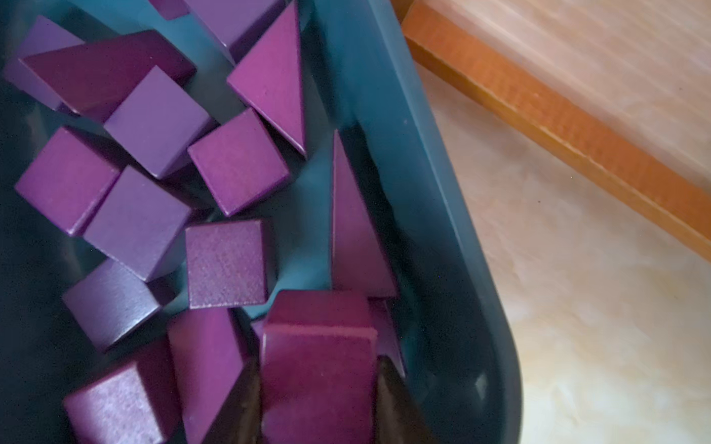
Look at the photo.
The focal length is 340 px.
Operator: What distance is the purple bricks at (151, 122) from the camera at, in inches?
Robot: 4.7
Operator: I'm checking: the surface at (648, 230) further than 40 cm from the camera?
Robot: No.
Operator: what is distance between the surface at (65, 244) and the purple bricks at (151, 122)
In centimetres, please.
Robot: 7.2
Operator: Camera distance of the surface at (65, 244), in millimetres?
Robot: 139
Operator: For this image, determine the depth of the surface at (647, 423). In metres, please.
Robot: 0.182
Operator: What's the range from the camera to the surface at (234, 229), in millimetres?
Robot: 125
